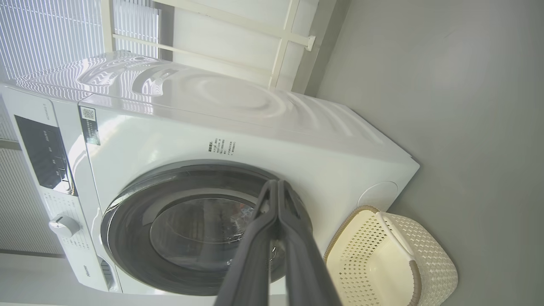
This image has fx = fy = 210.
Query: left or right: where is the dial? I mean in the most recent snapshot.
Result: left
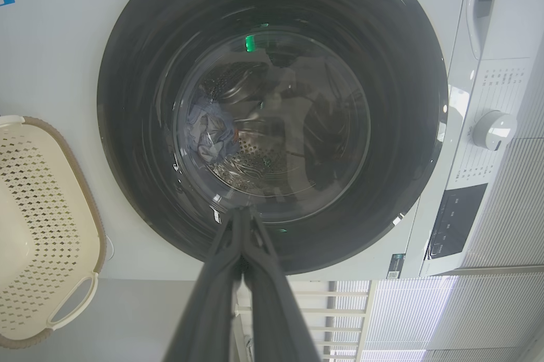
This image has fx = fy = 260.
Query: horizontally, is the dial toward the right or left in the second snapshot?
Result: right
